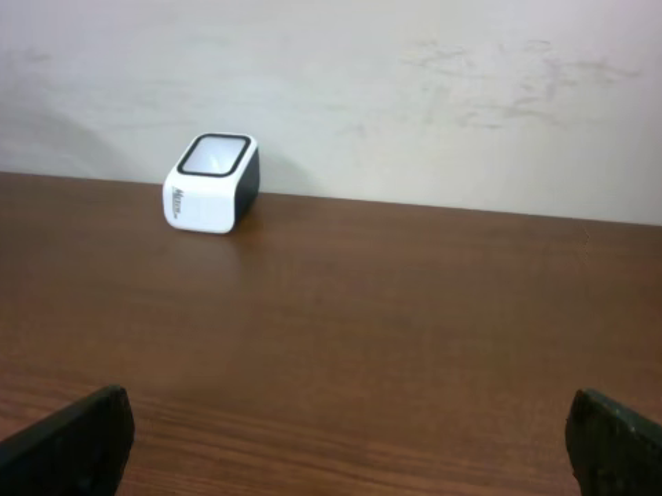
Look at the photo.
What is the depth value of the surface at [444, 199]?
=> 24.2 in
The surface at [531, 37] is how far from the surface at [444, 199]?
=> 8.7 in
Which is nearer in depth, the surface at [232, 193] or the surface at [606, 448]?
=> the surface at [606, 448]
what depth is the surface at [531, 37] at
=> 19.9 in
How much depth separates the surface at [82, 291] from the surface at [575, 117]?
=> 3.8 in
